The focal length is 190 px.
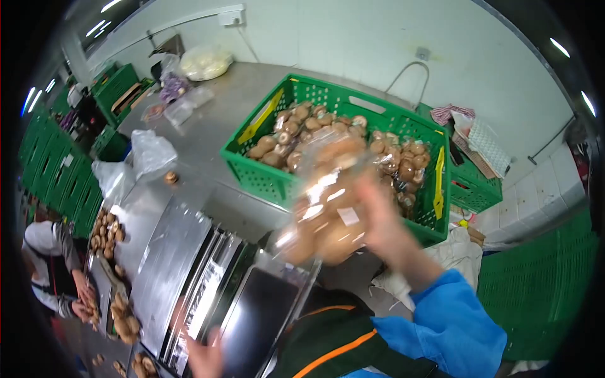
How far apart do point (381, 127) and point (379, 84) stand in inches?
17.75

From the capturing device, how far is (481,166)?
27.62 inches

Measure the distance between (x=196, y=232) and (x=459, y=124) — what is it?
1.164 metres

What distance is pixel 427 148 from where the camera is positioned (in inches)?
23.79

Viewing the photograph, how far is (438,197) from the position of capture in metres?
0.468

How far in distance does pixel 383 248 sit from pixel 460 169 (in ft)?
2.552

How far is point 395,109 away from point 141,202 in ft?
3.696

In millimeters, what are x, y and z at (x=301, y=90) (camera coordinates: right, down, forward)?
(-32, -365, 670)

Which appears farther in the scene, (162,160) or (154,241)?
(162,160)

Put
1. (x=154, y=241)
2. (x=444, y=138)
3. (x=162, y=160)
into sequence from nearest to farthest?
(x=154, y=241) < (x=444, y=138) < (x=162, y=160)

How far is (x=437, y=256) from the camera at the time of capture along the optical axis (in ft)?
3.785

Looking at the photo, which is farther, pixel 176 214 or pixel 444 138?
pixel 444 138

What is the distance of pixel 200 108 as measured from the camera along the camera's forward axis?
2.701 ft

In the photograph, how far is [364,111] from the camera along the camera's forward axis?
0.685 meters

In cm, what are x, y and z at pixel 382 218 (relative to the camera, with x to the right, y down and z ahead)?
(10.4, 4.5, 26.0)

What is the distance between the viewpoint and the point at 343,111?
2.234 feet

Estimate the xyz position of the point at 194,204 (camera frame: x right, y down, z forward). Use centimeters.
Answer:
(-42.5, 6.4, 62.3)

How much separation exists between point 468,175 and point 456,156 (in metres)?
0.117

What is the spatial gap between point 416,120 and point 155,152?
1.078 metres

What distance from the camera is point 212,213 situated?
617mm

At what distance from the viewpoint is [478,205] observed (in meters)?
0.839

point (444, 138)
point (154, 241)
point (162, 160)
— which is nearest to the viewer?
point (154, 241)
